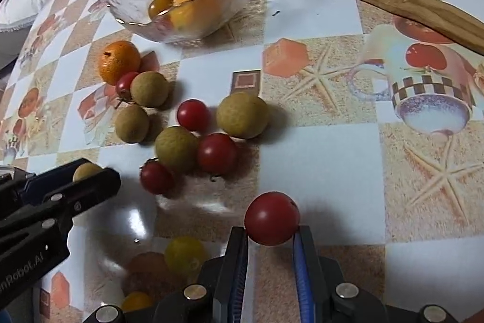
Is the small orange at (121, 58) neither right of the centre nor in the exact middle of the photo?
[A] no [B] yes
B
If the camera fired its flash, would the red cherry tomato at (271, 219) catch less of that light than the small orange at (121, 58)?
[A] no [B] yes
A
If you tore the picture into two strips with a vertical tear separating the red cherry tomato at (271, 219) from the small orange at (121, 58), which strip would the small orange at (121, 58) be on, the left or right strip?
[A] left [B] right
A
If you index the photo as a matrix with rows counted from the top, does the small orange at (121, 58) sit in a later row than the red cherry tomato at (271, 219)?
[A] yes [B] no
B
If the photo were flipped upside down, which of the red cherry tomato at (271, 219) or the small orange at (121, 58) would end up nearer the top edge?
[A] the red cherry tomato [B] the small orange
A
